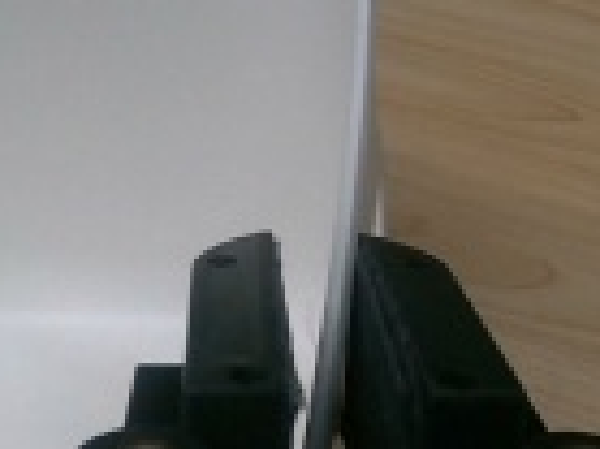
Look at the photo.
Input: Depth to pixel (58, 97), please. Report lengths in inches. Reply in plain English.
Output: Pixel (58, 97) appears at a camera distance of 8.8 inches.
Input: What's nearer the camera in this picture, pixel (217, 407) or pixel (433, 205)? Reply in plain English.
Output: Depth-wise, of pixel (217, 407) and pixel (433, 205), the nearer is pixel (217, 407).
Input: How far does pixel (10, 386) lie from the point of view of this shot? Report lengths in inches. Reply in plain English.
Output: Judging by eye, pixel (10, 386) is 10.2 inches from the camera.
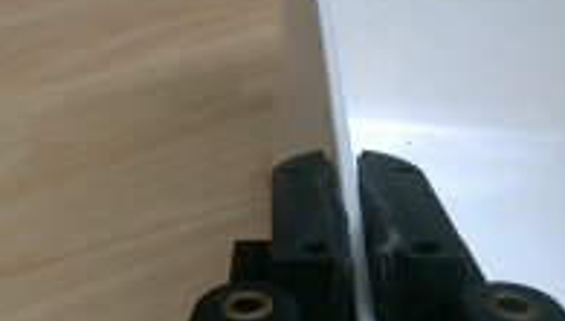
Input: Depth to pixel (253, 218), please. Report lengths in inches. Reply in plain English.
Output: Pixel (253, 218) appears at a camera distance of 10.8 inches.
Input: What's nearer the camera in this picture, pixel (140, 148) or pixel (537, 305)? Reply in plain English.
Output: Depth-wise, of pixel (140, 148) and pixel (537, 305), the nearer is pixel (537, 305).
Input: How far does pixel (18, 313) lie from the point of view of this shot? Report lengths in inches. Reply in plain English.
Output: Judging by eye, pixel (18, 313) is 9.1 inches from the camera.
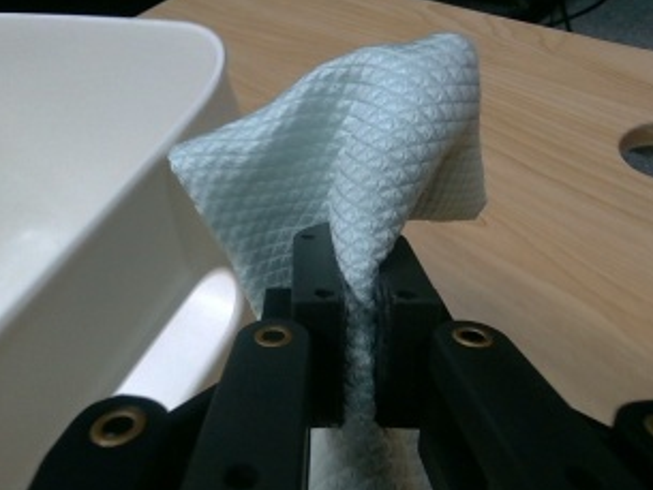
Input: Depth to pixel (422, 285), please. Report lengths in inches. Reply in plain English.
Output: Pixel (422, 285) appears at a camera distance of 3.2 inches.
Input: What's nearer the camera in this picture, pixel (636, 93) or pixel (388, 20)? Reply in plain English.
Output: Depth-wise, of pixel (636, 93) and pixel (388, 20), the nearer is pixel (636, 93).
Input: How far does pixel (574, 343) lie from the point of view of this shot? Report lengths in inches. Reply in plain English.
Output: Judging by eye, pixel (574, 343) is 8.0 inches from the camera.
